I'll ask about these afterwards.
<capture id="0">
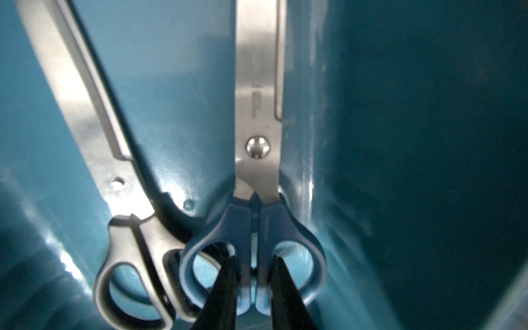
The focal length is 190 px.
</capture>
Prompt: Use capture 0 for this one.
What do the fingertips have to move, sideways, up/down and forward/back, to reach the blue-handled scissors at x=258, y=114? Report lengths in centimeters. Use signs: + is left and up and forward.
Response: -0.1, 7.0, 1.2

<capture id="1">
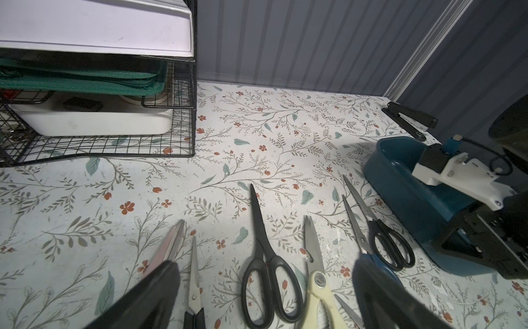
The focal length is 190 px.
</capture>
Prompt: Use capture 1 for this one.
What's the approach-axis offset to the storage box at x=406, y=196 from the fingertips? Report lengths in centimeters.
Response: 19.3

